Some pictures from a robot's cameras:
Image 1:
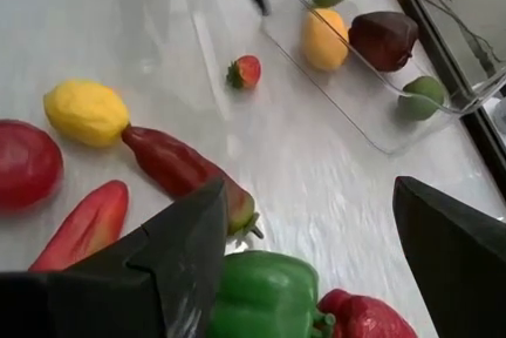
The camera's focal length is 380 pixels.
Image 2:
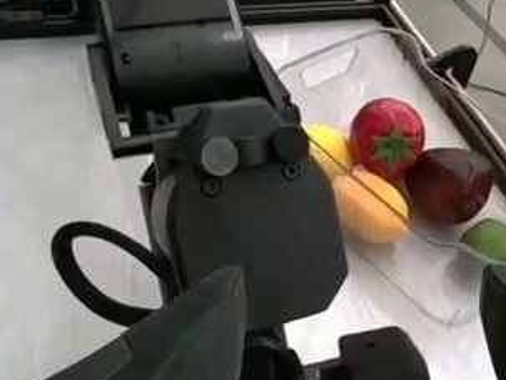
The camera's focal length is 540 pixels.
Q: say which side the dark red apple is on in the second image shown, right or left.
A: right
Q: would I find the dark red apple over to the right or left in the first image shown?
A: left
